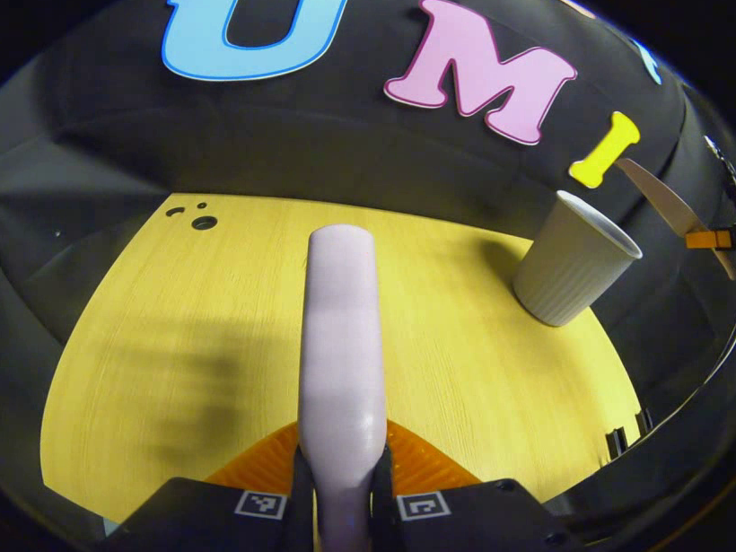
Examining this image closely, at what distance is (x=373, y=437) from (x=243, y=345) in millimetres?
293

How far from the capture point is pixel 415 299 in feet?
1.585

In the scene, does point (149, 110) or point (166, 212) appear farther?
point (166, 212)

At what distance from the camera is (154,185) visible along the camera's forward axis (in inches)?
19.66

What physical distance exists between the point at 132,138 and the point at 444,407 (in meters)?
0.785

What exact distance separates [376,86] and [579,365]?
0.720 m

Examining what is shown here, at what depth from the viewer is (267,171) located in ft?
1.788

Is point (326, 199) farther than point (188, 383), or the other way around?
point (326, 199)

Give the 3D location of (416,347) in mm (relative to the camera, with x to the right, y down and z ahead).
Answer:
(72, 119, 406)

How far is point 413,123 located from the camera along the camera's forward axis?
46.9 cm

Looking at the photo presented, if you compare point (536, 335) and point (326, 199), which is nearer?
point (536, 335)

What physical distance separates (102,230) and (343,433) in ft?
2.441

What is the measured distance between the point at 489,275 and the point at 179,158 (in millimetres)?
727

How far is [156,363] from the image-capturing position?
0.278m

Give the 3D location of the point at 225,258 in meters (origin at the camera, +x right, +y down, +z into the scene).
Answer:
(-0.242, -0.036, 0.448)

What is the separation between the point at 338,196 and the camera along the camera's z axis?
0.626 meters

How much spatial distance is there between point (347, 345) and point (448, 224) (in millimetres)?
672

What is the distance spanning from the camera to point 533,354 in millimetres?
453

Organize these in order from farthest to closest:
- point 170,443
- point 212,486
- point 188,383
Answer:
1. point 188,383
2. point 170,443
3. point 212,486

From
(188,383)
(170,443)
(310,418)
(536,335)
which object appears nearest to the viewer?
(310,418)

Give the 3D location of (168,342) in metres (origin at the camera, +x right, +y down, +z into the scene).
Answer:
(-0.265, 0.098, 0.305)

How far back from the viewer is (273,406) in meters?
0.289

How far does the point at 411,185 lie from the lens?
2.010ft
